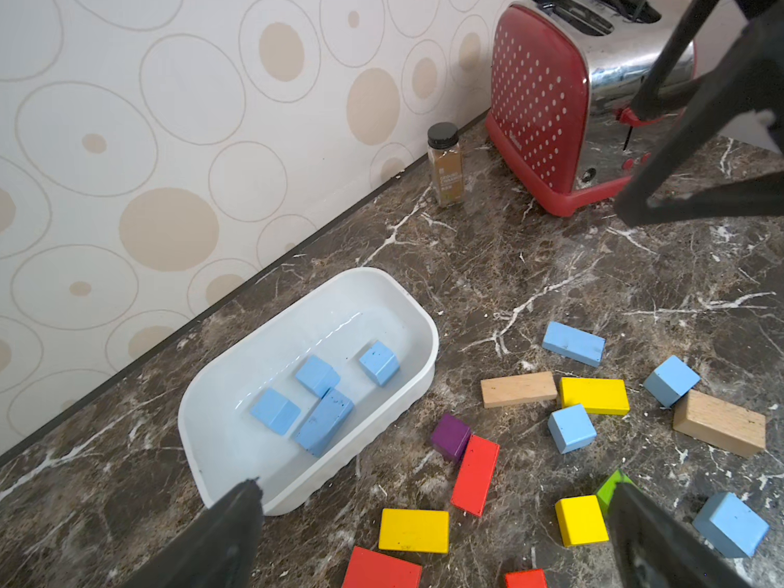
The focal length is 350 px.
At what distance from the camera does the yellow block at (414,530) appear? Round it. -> 30 centimetres
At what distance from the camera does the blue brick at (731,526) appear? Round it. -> 26 centimetres
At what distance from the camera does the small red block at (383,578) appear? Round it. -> 28 centimetres
